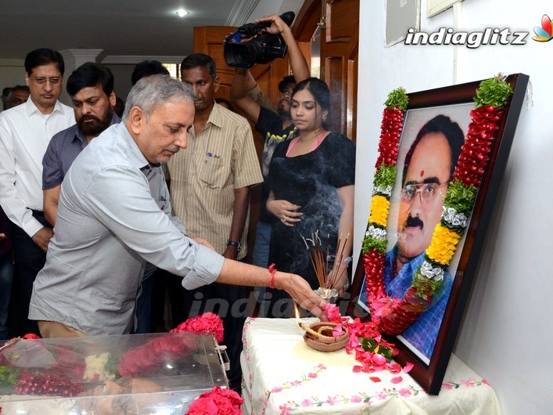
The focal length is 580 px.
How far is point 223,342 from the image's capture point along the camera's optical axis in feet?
10.7

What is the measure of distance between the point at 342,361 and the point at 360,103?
4.03ft

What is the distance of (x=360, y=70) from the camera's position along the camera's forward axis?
2.44 m

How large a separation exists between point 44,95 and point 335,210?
6.23ft

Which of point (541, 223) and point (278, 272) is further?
point (278, 272)

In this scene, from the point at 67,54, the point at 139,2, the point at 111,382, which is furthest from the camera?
the point at 67,54

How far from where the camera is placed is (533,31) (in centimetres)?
135

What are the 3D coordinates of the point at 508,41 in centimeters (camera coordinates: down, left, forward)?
(-41, -57, 144)

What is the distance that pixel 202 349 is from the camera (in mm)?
1806

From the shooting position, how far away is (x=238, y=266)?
188cm

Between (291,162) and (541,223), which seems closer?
(541,223)

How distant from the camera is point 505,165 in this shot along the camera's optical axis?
1303mm

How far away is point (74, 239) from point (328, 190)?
1.24 meters

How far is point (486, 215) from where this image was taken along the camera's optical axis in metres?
1.32

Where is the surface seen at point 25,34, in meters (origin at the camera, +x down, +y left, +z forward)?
(-2.33, 3.39, 7.88)

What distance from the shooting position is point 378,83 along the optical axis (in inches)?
88.4

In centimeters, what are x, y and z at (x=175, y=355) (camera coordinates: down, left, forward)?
(45, 30, 176)

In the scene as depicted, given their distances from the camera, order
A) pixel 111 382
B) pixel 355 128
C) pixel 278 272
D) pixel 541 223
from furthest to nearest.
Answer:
1. pixel 355 128
2. pixel 278 272
3. pixel 111 382
4. pixel 541 223

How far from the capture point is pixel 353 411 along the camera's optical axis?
139 cm

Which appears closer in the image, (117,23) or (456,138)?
(456,138)

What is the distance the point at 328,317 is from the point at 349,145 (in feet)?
3.87

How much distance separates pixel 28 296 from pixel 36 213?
0.49 metres

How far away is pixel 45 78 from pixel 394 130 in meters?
2.39
